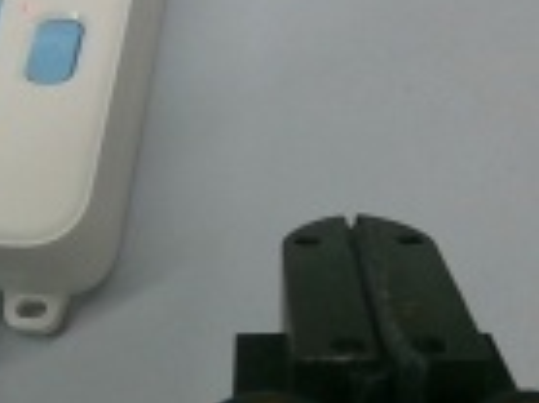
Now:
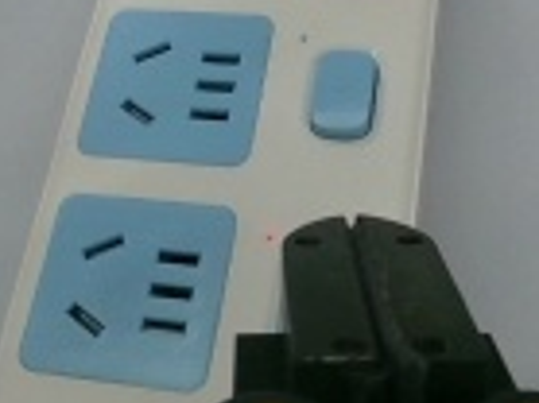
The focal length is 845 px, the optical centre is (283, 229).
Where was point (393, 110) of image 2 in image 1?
out of view
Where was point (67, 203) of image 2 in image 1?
out of view
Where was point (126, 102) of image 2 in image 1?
out of view
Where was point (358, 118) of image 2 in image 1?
out of view
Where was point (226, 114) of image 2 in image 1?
out of view
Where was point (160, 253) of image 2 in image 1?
out of view
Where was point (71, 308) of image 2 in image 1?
out of view
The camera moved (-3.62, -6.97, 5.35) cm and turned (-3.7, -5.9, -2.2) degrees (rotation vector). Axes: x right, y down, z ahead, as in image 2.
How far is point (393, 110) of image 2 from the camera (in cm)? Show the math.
Same point in image 1: out of view, so can't triangulate
Depth ≈ 15.8 cm
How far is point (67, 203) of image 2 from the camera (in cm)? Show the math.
Same point in image 1: out of view, so can't triangulate
Depth ≈ 15.7 cm
